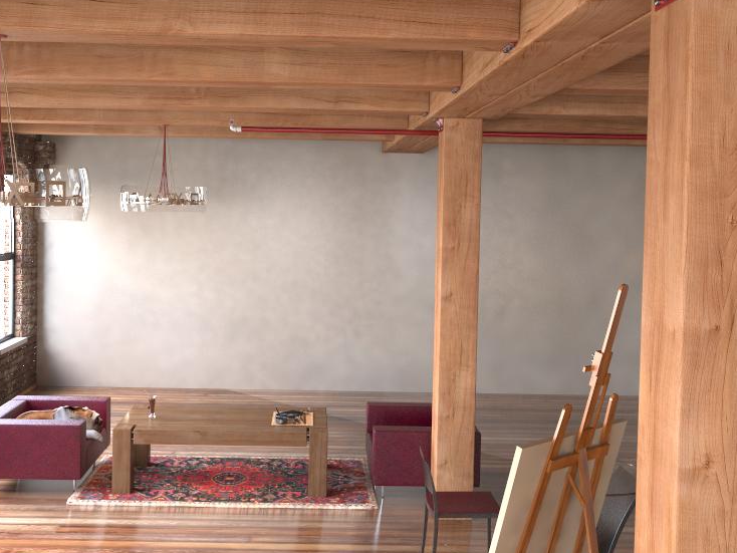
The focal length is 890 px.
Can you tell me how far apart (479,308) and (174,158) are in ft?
14.3

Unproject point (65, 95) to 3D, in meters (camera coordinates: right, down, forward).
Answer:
(-2.27, -1.36, 6.52)

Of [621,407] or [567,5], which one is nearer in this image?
[567,5]

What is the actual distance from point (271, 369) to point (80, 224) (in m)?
3.08

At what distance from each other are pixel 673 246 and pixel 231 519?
5113 millimetres

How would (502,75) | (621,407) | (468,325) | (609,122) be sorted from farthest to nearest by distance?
(621,407) → (609,122) → (468,325) → (502,75)

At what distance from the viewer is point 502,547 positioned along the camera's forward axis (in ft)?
11.0

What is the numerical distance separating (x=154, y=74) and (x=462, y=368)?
128 inches

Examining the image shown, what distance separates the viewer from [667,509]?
2.51 metres

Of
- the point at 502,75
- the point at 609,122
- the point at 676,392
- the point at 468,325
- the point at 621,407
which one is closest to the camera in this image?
the point at 676,392

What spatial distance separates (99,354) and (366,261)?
364 centimetres

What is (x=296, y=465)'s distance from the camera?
820 cm

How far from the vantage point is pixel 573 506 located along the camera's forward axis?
362cm

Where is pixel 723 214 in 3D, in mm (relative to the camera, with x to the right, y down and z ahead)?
(935, -166, 2395)

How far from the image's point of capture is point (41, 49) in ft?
16.6

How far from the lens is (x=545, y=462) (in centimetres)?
335

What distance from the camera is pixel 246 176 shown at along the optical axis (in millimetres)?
11273

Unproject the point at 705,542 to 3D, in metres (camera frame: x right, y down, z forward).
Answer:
(0.90, 0.71, 2.46)

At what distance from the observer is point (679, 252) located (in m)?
2.43

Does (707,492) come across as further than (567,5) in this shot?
No

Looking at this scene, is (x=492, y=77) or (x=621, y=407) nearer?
(x=492, y=77)

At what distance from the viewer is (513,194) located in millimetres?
11513

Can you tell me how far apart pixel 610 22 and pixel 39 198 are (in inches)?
91.6
